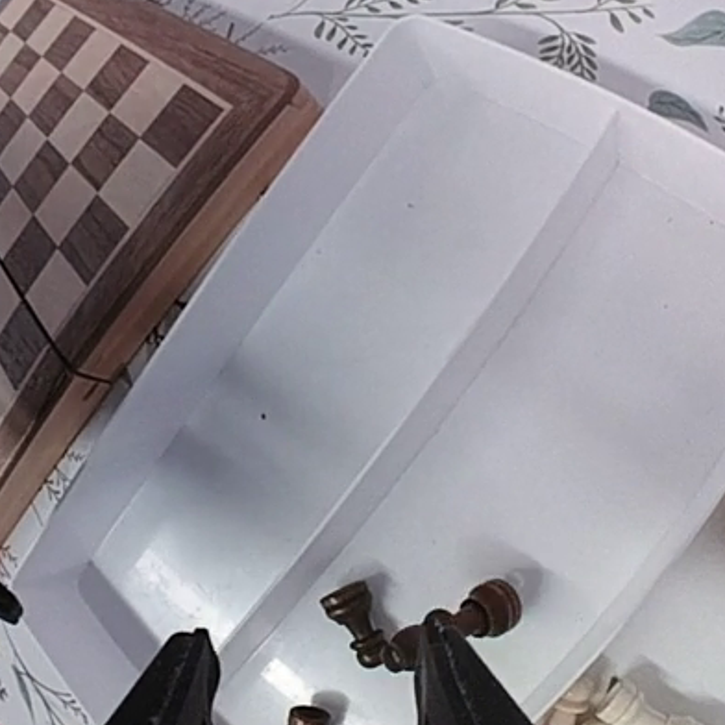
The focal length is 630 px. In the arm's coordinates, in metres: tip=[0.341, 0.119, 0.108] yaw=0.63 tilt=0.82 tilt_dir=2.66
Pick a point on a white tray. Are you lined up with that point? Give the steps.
White tray: at (500, 339)
Going straight down, the gripper lands at: (450, 581)
Error right in the image ≈ 0.021 m
Error up in the image ≈ 0.073 m
Image right, in the arm's axes = (cos(yaw), sin(yaw)) = (cos(0.63), sin(0.63)) = (0.808, 0.589)
Image up, in the arm's axes = (-sin(yaw), cos(yaw)) = (-0.589, 0.808)
Move = error right × image right + error up × image up = 0.021 × (0.808, 0.589) + 0.073 × (-0.589, 0.808) = (-0.026, 0.071) m
Goal = tip + move = (0.341, 0.119) + (-0.026, 0.071) = (0.315, 0.190) m
Distance to move = √((-0.026)² + 0.071²) = 0.076 m
Lined up (within 0.02 m)? 0.076 ≥ 0.02, so no
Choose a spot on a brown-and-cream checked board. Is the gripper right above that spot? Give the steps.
Brown-and-cream checked board: at (106, 135)
Going straight down, the gripper lands at: (450, 581)
Error right in the image ≈ -0.132 m
Error up in the image ≈ 0.184 m
Image right, in the arm's axes = (cos(yaw), sin(yaw)) = (cos(0.63), sin(0.63)) = (0.808, 0.589)
Image up, in the arm's axes = (-sin(yaw), cos(yaw)) = (-0.589, 0.808)
Move = error right × image right + error up × image up = -0.132 × (0.808, 0.589) + 0.184 × (-0.589, 0.808) = (-0.215, 0.071) m
Goal = tip + move = (0.341, 0.119) + (-0.215, 0.071) = (0.126, 0.190) m
Distance to move = √((-0.215)² + 0.071²) = 0.226 m
Lined up (within 0.02 m)? 0.226 ≥ 0.02, so no
